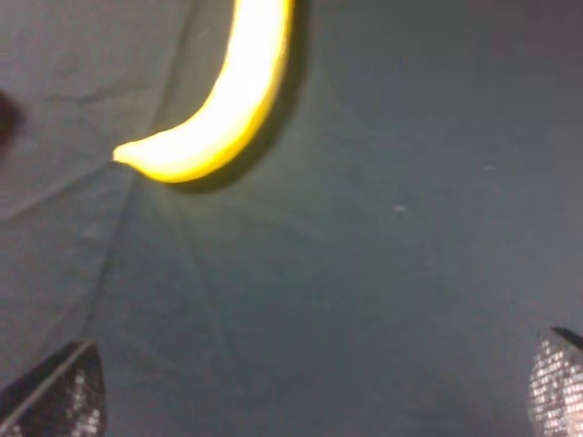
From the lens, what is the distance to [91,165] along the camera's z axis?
14.62 inches

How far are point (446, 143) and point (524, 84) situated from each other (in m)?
0.062

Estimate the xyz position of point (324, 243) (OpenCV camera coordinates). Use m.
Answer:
(0.021, 0.016, 0.365)

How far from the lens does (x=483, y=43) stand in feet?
1.193

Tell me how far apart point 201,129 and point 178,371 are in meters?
0.160

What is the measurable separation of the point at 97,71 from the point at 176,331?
181mm

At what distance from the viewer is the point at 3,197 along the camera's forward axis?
374 mm

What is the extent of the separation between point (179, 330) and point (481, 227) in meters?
0.209

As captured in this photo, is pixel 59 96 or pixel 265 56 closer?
pixel 265 56

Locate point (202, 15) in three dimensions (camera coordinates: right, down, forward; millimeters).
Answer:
(-60, -135, 370)

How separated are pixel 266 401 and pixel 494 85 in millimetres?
254

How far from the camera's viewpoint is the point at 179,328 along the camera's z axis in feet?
1.209

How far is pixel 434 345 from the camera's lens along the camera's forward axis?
363 mm

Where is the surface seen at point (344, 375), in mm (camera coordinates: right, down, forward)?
(34, 102, 365)

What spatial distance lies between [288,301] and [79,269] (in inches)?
5.52

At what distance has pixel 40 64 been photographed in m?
0.375

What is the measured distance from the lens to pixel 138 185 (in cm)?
37.0

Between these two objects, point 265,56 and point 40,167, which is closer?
point 265,56

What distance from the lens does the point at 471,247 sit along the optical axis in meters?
0.362

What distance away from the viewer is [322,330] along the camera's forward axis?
36.5 cm
